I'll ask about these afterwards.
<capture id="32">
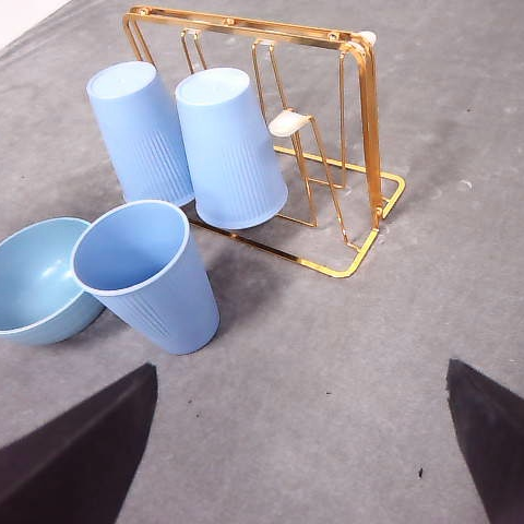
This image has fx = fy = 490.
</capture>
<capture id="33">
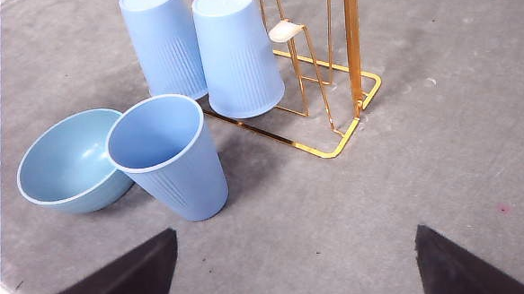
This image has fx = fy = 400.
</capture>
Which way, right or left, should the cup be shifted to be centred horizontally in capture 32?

right

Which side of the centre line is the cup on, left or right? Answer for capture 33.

left

